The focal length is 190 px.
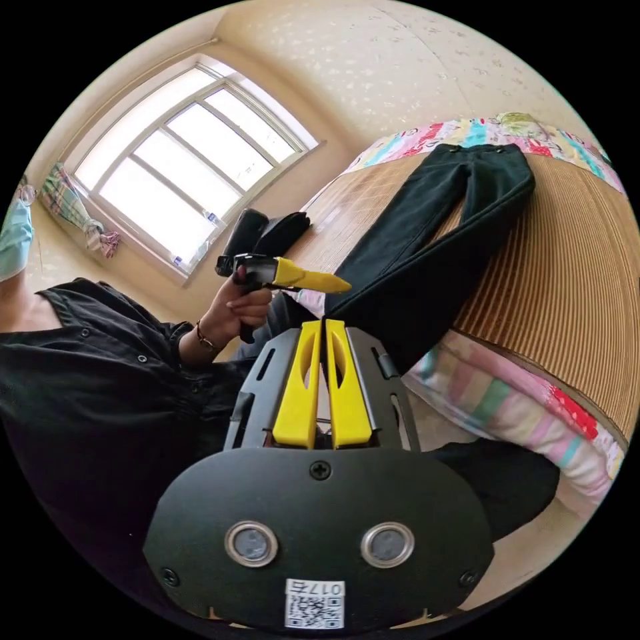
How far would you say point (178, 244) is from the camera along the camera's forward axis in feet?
3.83

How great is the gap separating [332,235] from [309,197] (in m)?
1.16

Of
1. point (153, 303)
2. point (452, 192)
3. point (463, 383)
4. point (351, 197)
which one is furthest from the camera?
point (153, 303)

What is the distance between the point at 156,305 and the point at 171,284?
0.21 meters

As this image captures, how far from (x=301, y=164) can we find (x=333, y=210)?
1076 mm

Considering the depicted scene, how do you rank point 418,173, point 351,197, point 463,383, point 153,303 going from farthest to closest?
point 153,303 → point 351,197 → point 418,173 → point 463,383

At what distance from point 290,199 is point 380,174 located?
3.143 ft

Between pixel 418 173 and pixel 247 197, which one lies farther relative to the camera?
pixel 247 197

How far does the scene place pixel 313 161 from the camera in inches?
50.17

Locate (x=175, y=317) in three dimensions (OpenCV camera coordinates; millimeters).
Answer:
(-1162, -81, 1231)

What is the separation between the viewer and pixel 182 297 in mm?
1231

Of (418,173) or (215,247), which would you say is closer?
(418,173)

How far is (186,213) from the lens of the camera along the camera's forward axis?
1106mm

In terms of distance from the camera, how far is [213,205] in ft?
3.93

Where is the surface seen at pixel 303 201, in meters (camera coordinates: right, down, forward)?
(-0.149, -1.091, 1.396)

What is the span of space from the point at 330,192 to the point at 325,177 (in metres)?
0.76

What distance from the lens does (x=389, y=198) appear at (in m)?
0.49

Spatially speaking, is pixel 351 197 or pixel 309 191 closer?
pixel 351 197

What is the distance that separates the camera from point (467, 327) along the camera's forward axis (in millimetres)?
199

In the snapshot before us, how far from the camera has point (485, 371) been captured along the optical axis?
0.17 m

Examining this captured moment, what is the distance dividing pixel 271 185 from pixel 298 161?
34.3 cm

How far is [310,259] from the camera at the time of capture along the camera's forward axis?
591mm

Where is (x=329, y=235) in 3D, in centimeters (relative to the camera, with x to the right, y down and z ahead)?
(3.0, -31.9, 60.3)
